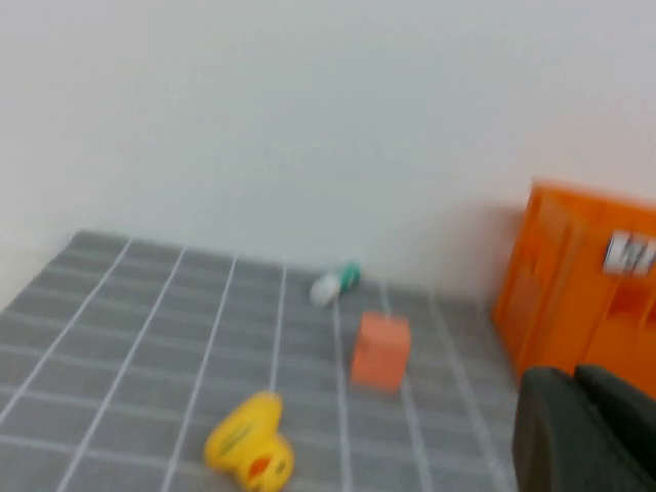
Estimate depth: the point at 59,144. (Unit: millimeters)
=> 563
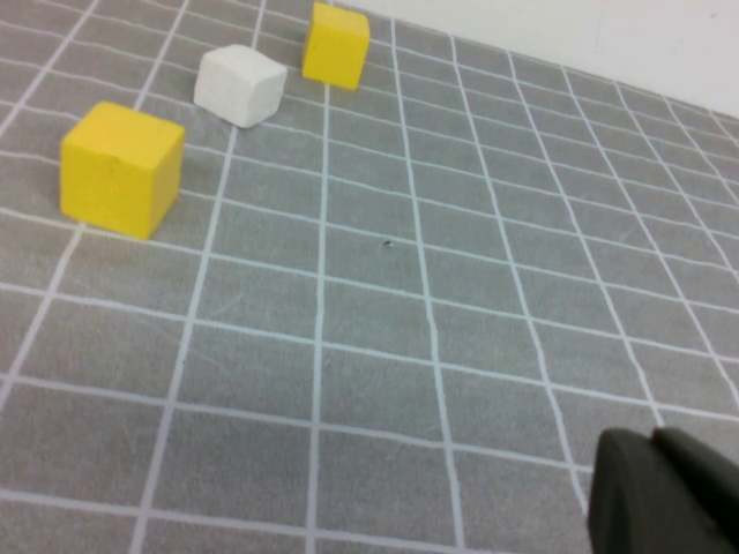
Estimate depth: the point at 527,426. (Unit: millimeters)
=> 254
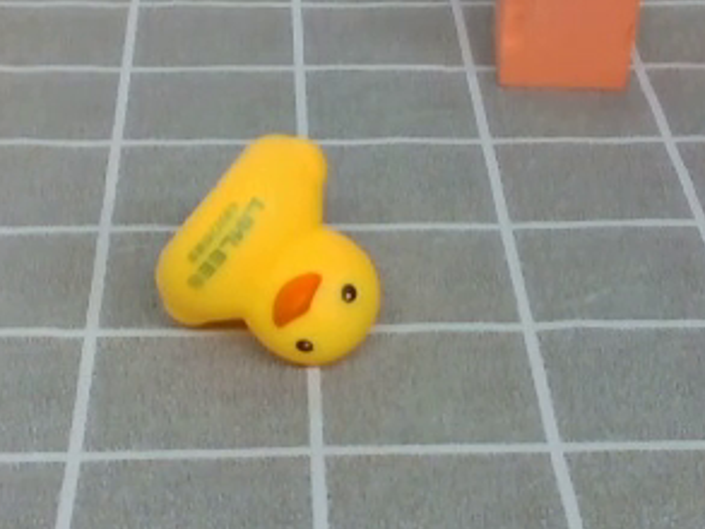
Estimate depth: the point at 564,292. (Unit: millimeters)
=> 341
